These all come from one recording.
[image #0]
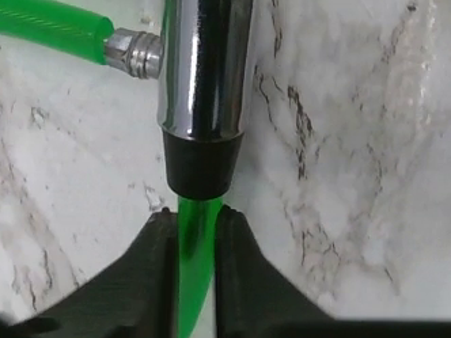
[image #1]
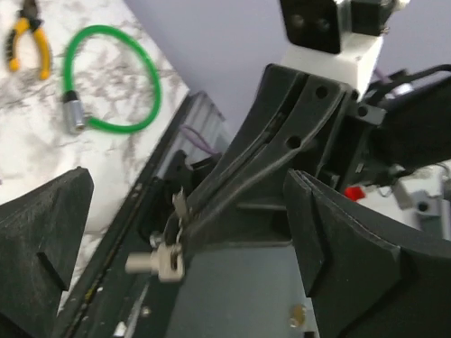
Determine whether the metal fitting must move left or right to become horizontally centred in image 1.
right
